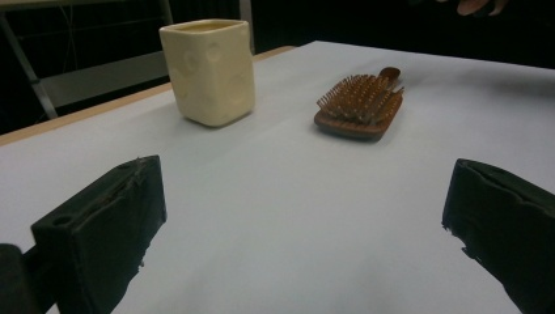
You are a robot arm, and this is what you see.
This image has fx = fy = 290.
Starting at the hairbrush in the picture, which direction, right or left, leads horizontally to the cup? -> left
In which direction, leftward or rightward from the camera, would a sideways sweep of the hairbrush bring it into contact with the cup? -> leftward
